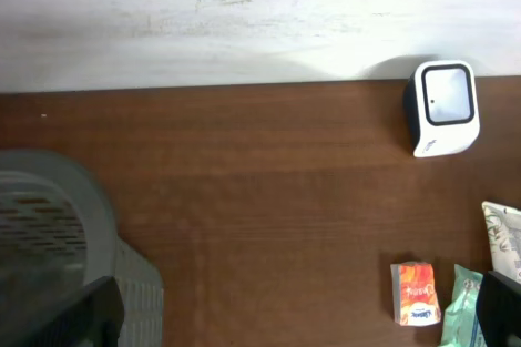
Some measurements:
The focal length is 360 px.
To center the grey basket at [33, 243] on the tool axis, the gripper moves 30 cm to the left and 18 cm down.
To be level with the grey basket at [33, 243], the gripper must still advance 25 cm.
